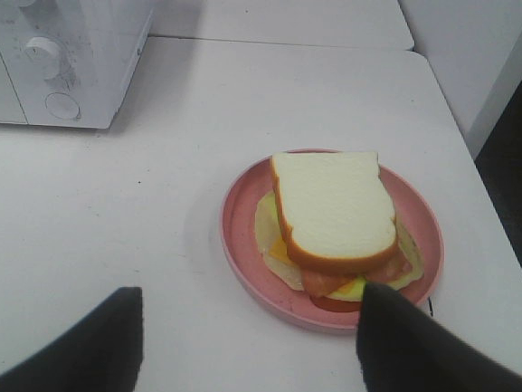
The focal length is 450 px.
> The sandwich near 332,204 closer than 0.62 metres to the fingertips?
Yes
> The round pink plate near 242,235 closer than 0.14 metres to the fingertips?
No
